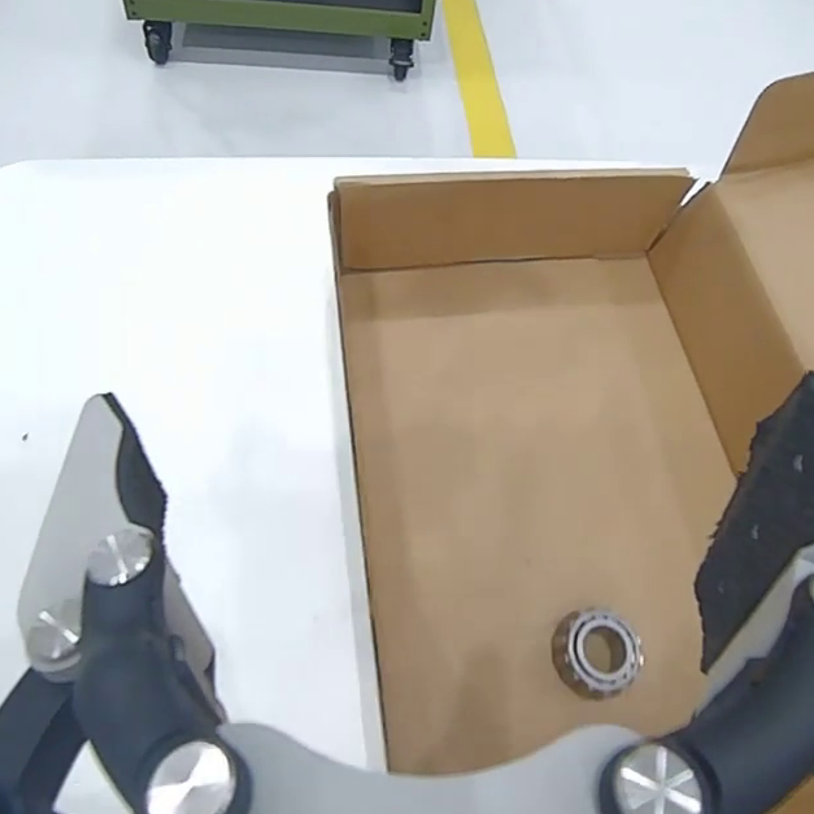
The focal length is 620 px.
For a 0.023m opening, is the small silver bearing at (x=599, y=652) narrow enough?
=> no
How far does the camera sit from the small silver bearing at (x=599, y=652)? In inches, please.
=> roughly 10.8in
